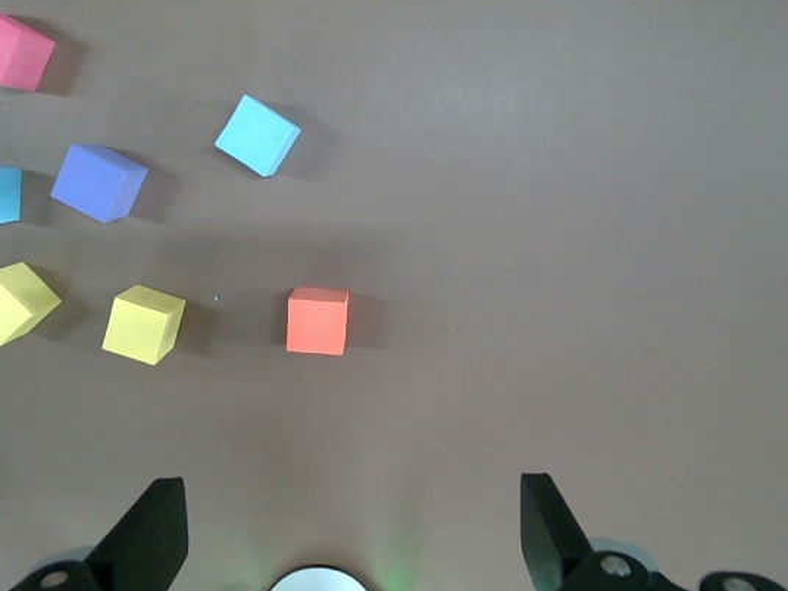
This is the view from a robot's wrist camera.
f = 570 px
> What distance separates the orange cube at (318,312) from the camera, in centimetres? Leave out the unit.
61.8
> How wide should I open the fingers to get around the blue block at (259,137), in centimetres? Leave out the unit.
6.5
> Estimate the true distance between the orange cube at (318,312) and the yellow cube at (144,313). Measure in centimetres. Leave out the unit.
18.7
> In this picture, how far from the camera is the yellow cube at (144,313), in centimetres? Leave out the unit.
61.2
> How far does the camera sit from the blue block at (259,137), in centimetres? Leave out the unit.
57.4
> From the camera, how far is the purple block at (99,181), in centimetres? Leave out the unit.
58.1
